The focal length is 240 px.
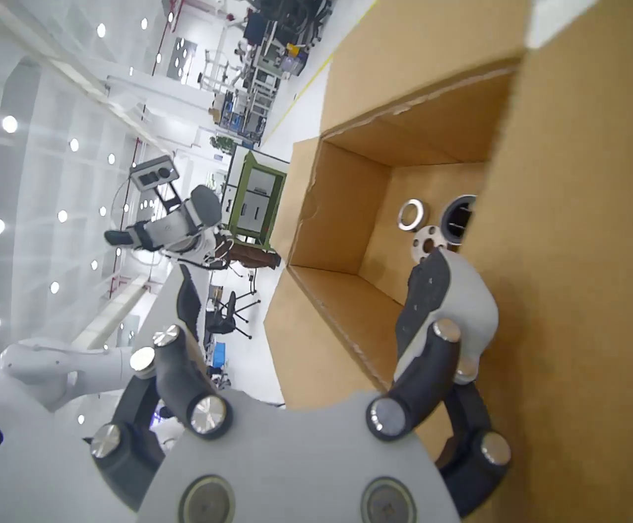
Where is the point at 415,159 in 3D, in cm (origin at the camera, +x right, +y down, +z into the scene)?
(14.7, -15.3, 35.3)

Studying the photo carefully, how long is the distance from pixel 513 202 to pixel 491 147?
6.50 inches

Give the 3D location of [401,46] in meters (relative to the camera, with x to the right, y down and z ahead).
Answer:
(0.073, -0.186, 0.191)

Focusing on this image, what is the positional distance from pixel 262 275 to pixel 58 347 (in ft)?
10.431

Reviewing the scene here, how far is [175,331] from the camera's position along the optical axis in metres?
0.077

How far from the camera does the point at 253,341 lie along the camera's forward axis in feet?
10.732

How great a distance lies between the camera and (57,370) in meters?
0.403

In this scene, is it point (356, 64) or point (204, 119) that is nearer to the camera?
point (356, 64)

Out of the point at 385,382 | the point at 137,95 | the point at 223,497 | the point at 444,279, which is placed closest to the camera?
the point at 223,497

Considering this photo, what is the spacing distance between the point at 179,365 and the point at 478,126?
263 mm

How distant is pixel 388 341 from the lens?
25.6 centimetres

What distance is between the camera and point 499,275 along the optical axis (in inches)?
4.58

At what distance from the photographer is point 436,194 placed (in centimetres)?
33.8

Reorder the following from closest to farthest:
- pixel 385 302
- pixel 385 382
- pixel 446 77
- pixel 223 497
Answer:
pixel 223 497 → pixel 446 77 → pixel 385 382 → pixel 385 302

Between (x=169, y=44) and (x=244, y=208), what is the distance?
6278 mm

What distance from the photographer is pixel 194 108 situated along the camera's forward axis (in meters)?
4.924

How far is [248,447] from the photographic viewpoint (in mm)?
54

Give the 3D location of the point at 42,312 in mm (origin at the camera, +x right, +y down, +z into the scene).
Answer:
(-5099, 958, 3918)

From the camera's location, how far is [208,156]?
5895 millimetres

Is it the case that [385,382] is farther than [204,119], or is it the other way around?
[204,119]

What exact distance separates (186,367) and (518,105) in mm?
186

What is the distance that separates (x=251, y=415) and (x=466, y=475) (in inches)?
2.29

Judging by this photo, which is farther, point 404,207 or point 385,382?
point 404,207
